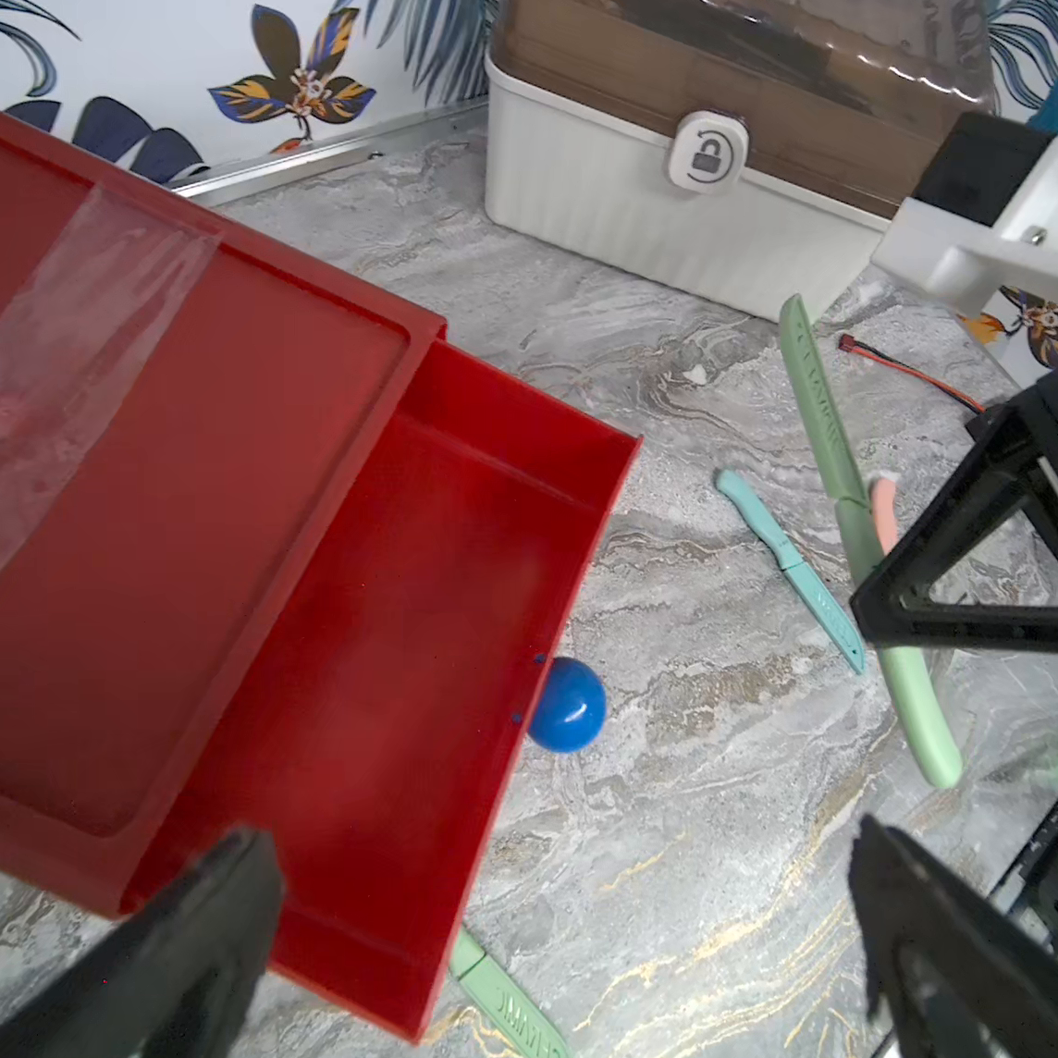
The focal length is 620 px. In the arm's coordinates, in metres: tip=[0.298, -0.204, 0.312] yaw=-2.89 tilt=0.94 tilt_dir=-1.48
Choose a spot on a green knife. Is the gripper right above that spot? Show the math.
Green knife: at (485, 981)
Going straight down, the gripper lands at: (459, 844)
Gap right in the image ≈ 0.017 m
Gap up in the image ≈ -0.062 m
Image right, in the arm's axes = (cos(yaw), sin(yaw)) = (cos(-2.89), sin(-2.89)) = (-0.969, -0.249)
Image up, in the arm's axes = (-sin(yaw), cos(yaw)) = (0.249, -0.969)
Move = gap right × image right + gap up × image up = 0.017 × (-0.969, -0.249) + (-0.062) × (0.249, -0.969) = (-0.032, 0.056) m
Goal = tip + move = (0.298, -0.204) + (-0.032, 0.056) = (0.266, -0.148) m
Length of the move = √((-0.032)² + 0.056²) = 0.064 m
Lined up (within 0.02 m)? 0.064 ≥ 0.02, so no
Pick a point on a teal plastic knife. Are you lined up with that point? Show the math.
Teal plastic knife: at (731, 485)
Going straight down, the gripper lands at: (459, 844)
Gap right in the image ≈ 0.191 m
Gap up in the image ≈ 0.234 m
Image right, in the arm's axes = (cos(yaw), sin(yaw)) = (cos(-2.89), sin(-2.89)) = (-0.969, -0.249)
Image up, in the arm's axes = (-sin(yaw), cos(yaw)) = (0.249, -0.969)
Move = gap right × image right + gap up × image up = 0.191 × (-0.969, -0.249) + 0.234 × (0.249, -0.969) = (-0.127, -0.274) m
Goal = tip + move = (0.298, -0.204) + (-0.127, -0.274) = (0.171, -0.478) m
Length of the move = √((-0.127)² + (-0.274)²) = 0.302 m
Lined up (within 0.02 m)? 0.302 ≥ 0.02, so no
